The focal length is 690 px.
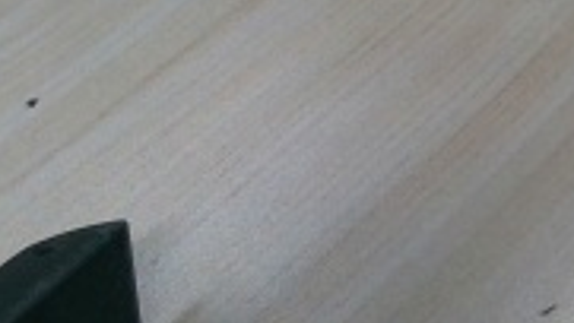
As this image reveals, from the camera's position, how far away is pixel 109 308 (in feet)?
0.26

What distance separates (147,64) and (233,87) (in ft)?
0.06

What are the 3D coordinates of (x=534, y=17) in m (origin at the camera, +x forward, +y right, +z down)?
(0.122, 0.045, -0.027)

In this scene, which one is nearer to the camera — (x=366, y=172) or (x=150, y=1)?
(x=366, y=172)

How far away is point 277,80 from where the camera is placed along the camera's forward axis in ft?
0.41

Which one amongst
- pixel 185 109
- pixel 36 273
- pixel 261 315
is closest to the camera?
pixel 36 273

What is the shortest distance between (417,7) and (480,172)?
0.119ft

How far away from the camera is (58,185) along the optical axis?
0.12 meters

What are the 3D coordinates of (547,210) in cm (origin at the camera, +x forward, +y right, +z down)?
(10.3, 4.1, 0.8)

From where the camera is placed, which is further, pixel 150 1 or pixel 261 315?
pixel 150 1

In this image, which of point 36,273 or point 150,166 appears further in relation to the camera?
point 150,166

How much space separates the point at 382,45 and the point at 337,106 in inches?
0.58

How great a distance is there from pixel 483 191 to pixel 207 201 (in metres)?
0.04

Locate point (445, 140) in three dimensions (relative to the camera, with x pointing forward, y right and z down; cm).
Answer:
(11.3, 2.7, -0.4)

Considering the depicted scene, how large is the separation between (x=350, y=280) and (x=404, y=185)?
0.71 inches

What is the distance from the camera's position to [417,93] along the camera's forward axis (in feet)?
0.39

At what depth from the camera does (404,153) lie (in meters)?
0.11

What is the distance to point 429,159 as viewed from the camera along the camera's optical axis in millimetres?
111

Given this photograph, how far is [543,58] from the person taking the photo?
11.7 centimetres

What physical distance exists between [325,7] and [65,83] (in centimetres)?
4.8

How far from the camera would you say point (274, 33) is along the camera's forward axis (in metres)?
0.13

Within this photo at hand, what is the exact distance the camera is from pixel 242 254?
4.28 inches

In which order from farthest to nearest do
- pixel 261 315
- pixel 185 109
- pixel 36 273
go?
1. pixel 185 109
2. pixel 261 315
3. pixel 36 273
